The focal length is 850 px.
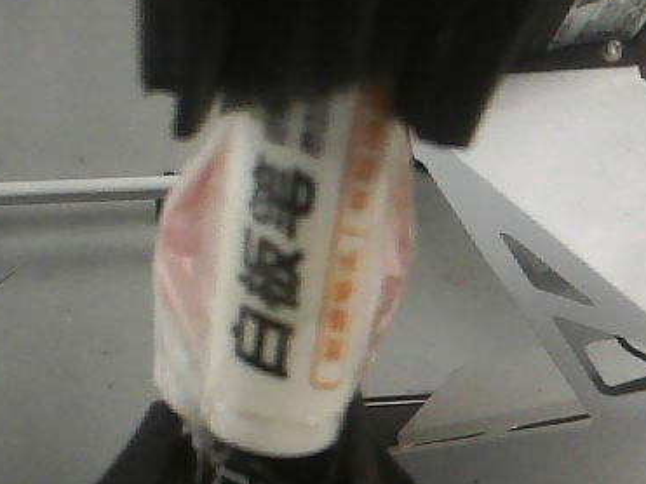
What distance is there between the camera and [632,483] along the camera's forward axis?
49.3 centimetres

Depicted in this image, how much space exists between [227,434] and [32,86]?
4.323ft

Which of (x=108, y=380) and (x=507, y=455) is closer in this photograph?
(x=507, y=455)

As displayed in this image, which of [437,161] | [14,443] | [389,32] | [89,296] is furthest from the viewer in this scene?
[89,296]

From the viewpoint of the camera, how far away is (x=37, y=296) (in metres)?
1.141

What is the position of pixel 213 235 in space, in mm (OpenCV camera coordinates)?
(-11, -1, 87)

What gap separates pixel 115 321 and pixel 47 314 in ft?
0.303

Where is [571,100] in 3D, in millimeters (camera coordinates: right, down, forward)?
(118, -67, 422)

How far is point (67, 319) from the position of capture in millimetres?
1132

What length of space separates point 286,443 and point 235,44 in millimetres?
42

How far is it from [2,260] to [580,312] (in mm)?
909

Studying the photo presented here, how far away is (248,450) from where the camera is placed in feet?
0.300

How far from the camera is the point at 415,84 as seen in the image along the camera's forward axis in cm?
7.6

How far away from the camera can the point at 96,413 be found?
108.1 centimetres

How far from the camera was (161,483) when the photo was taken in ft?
0.302

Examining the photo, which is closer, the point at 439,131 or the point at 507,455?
the point at 439,131

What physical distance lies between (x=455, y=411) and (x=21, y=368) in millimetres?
580

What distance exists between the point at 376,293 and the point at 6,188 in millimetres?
1096

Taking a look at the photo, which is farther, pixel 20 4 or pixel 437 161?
pixel 20 4

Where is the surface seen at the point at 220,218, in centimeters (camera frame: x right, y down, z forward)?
(-1.0, -0.2, 8.5)

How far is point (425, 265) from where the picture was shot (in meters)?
1.254

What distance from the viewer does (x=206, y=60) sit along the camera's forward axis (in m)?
0.074

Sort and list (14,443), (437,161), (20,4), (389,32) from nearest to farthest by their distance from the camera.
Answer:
(389,32), (437,161), (14,443), (20,4)
